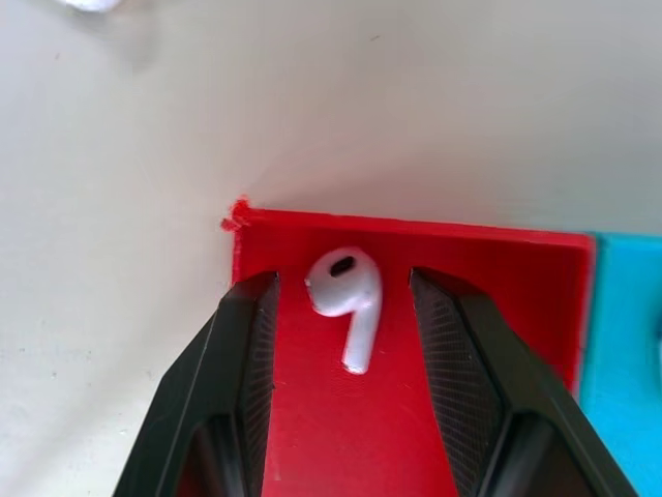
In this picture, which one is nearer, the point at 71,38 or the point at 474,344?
the point at 474,344

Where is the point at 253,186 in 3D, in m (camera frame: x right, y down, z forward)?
(-0.020, -0.017, 0.117)

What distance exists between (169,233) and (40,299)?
0.047 meters

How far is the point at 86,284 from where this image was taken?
124 millimetres

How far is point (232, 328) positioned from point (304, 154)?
0.205 ft

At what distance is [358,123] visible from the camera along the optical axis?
116mm

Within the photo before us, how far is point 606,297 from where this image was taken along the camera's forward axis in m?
0.095

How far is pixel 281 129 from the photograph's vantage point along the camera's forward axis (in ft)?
0.382

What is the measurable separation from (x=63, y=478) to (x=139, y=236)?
0.276 ft

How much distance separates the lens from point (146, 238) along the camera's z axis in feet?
0.398

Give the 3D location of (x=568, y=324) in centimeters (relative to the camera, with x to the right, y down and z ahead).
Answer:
(5.9, 1.9, 9.6)

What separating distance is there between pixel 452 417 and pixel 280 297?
2.11 inches

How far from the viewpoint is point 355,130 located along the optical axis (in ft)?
0.381

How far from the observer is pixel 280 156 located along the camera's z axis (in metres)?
0.117

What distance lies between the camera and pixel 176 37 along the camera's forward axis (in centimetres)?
11.5

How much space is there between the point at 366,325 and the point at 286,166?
0.164ft

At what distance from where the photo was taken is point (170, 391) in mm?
63

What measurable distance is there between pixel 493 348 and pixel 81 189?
4.67 inches

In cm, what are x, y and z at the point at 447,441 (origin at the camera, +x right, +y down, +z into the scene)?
(2.4, 3.8, 7.8)

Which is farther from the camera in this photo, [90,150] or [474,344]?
[90,150]

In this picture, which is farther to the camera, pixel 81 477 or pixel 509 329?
pixel 81 477
